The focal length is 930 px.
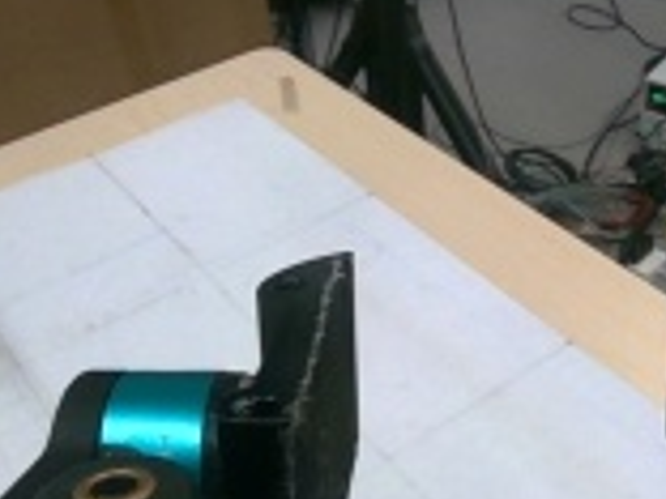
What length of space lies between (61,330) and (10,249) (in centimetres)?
10.5

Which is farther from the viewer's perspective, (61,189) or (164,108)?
(164,108)

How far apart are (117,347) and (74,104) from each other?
167.7 centimetres

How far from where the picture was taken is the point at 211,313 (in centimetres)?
58.0

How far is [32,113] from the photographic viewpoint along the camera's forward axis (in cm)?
209.3

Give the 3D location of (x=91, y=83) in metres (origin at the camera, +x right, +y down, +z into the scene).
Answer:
(-0.529, -0.368, 2.143)

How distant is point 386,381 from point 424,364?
0.080 feet

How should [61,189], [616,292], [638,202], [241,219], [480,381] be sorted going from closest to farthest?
1. [480,381]
2. [616,292]
3. [241,219]
4. [61,189]
5. [638,202]

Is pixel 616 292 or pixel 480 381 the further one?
pixel 616 292

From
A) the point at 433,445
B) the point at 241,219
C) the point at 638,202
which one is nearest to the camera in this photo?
the point at 433,445

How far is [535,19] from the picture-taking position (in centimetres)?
238.5

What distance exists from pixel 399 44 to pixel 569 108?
0.58 meters

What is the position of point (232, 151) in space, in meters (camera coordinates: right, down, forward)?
(-0.075, -0.075, 0.728)

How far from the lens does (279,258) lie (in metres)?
0.61

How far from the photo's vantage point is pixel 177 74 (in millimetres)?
2247

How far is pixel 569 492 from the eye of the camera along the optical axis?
43.6 cm

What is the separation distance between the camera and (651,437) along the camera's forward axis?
0.46 metres

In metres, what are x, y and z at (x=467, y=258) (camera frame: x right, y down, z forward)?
(0.088, 0.006, 0.600)

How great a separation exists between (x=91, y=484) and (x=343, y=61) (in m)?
1.64

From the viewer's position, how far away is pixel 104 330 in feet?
1.90

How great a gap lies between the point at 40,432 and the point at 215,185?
0.790ft

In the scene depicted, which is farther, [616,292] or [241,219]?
[241,219]

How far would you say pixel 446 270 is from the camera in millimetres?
582
